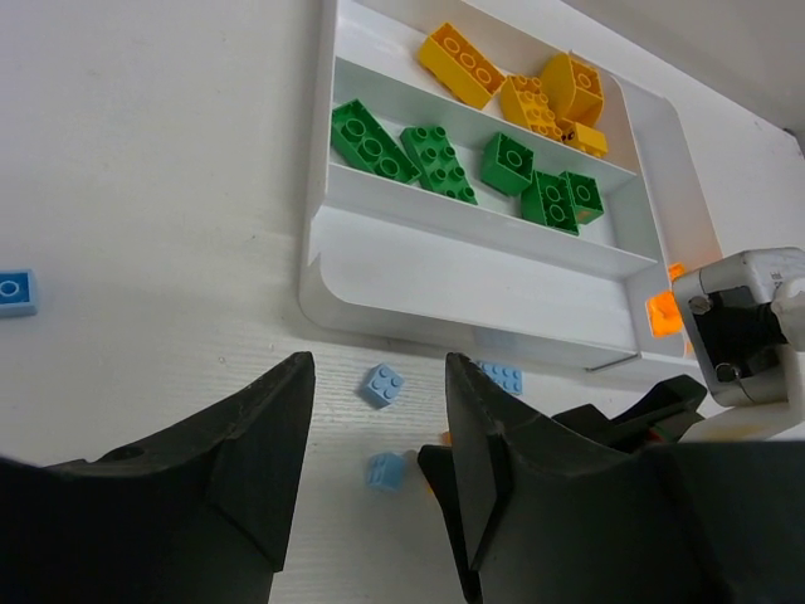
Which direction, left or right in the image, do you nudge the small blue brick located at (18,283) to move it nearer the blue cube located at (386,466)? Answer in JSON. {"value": "right"}
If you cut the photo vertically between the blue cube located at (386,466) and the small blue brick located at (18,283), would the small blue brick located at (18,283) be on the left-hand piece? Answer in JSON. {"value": "yes"}
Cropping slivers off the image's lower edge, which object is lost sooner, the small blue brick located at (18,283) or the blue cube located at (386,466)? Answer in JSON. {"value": "the blue cube"}
